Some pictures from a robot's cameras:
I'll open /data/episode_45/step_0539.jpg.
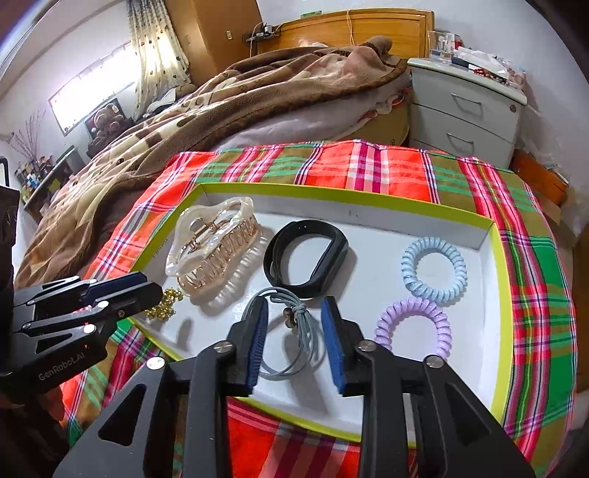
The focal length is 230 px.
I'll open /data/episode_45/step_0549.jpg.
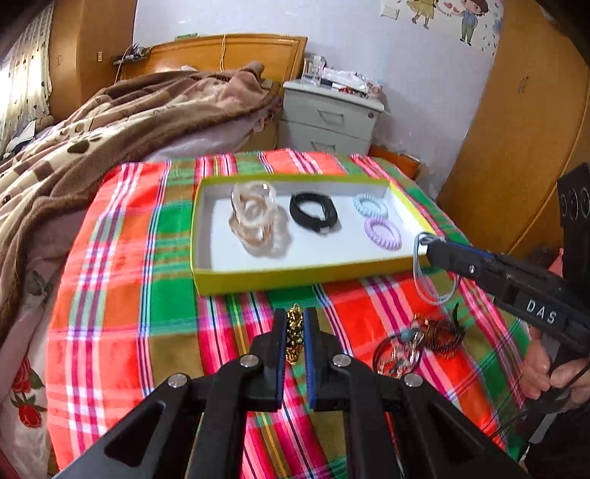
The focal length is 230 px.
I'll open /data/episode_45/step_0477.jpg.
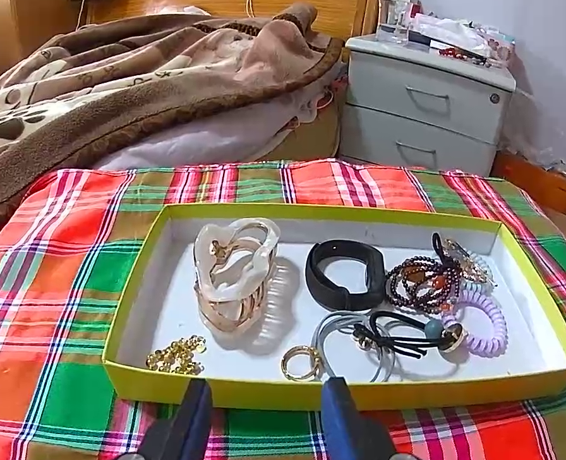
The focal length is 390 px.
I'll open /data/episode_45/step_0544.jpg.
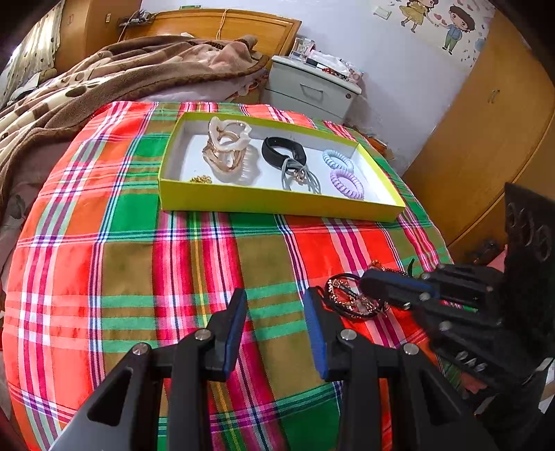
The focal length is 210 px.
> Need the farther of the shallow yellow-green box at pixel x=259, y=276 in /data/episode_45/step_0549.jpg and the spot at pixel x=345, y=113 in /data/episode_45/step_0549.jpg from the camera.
the spot at pixel x=345, y=113 in /data/episode_45/step_0549.jpg
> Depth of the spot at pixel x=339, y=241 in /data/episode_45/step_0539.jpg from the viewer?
approx. 0.154 metres
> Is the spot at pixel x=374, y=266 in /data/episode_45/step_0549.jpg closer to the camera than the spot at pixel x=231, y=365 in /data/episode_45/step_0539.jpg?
no
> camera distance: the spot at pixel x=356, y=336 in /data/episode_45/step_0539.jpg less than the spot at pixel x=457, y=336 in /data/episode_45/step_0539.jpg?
yes
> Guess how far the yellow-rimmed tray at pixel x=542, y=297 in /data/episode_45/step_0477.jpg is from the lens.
approx. 0.230 metres
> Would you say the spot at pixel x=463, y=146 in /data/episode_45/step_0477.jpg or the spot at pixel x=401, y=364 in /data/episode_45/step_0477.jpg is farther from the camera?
the spot at pixel x=463, y=146 in /data/episode_45/step_0477.jpg
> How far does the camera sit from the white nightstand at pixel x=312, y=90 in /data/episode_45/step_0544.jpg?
approx. 0.734 metres
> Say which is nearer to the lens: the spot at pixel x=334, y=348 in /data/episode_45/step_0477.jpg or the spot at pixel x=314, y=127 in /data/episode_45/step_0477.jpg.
the spot at pixel x=334, y=348 in /data/episode_45/step_0477.jpg
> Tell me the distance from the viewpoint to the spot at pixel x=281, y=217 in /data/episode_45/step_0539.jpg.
approx. 0.203 metres
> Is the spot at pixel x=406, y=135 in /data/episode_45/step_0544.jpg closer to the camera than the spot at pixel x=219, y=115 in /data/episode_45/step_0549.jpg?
no
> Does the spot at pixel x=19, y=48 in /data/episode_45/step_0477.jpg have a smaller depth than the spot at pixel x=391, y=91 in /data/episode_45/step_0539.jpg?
no
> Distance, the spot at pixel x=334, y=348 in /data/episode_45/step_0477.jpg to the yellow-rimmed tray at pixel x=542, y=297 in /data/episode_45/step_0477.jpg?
approx. 0.158 metres
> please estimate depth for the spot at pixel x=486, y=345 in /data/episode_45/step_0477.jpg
approx. 0.217 metres
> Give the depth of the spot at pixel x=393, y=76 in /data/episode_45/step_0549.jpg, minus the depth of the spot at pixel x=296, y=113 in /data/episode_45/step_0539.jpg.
0.542 metres
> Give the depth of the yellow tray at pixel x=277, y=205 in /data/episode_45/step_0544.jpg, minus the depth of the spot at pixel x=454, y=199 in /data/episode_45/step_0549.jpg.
-0.936 metres
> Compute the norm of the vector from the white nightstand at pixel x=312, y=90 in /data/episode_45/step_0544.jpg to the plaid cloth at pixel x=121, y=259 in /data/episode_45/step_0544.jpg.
approx. 0.927 metres
